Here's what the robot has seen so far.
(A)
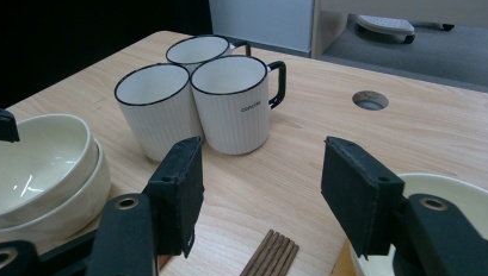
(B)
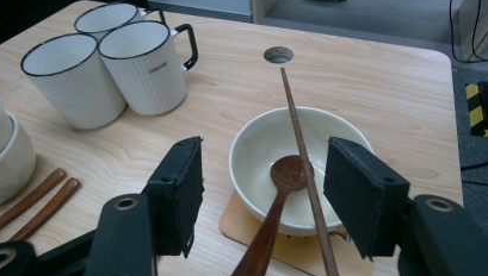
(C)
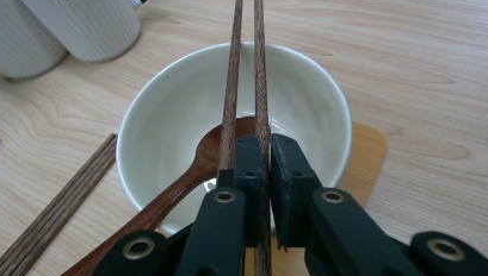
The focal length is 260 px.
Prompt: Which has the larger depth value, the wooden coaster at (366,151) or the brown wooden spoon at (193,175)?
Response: the wooden coaster

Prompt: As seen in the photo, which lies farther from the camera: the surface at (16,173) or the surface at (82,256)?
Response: the surface at (16,173)

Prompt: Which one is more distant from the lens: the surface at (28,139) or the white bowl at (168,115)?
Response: the surface at (28,139)

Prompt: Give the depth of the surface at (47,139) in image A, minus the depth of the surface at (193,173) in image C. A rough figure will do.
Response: 16 cm

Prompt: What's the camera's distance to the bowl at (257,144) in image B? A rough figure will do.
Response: 26 cm

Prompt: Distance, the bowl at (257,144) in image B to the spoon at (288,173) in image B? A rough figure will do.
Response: 4 cm

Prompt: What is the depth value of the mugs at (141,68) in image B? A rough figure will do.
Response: 29 cm

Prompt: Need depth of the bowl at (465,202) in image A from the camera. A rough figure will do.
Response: 19 cm

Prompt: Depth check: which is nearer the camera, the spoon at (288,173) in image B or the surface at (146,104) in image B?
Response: the spoon at (288,173) in image B

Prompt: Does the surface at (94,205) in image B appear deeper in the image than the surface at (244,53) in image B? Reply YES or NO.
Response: NO

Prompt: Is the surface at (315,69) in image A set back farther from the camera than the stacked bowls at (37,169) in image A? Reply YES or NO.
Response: YES

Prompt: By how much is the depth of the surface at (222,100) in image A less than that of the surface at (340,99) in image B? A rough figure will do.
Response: 9 cm

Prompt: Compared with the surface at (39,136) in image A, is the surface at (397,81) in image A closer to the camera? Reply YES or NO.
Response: NO

